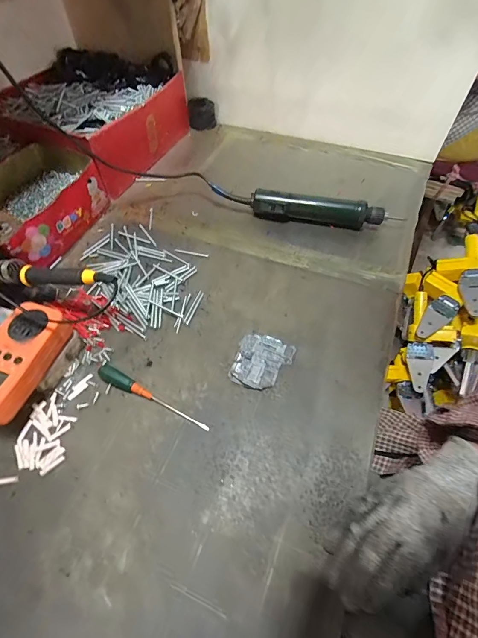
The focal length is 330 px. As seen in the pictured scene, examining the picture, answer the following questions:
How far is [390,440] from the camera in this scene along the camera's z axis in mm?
507

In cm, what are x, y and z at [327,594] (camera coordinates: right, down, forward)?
(7.5, 23.4, 28.0)

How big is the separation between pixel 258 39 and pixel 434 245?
4.331 feet

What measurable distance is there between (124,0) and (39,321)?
668 millimetres

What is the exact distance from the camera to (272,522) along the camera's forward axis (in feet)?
1.032

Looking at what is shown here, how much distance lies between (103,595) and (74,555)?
0.045 metres

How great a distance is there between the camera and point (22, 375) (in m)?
0.335

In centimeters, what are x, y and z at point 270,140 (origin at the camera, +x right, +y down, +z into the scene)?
(6.7, -37.4, 69.2)

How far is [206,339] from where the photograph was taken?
43.1cm

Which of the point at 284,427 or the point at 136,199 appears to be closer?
the point at 284,427

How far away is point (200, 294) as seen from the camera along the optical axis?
0.470 m

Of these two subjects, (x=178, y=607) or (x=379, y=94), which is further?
(x=379, y=94)

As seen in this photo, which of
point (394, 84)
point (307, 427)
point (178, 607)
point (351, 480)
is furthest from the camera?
point (394, 84)

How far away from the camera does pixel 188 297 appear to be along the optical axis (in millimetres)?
464

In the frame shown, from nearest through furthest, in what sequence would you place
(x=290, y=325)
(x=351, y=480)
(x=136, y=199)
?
1. (x=351, y=480)
2. (x=290, y=325)
3. (x=136, y=199)

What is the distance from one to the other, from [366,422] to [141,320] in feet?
1.000

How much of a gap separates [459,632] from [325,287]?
360 mm

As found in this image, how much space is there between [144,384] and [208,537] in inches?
6.97

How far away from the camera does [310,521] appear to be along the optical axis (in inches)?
12.36

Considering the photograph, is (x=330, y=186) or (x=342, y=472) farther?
(x=330, y=186)

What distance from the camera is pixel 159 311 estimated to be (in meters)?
0.450

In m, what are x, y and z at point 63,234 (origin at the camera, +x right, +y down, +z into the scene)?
(-0.271, -0.131, 0.511)

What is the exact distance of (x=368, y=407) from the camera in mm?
372
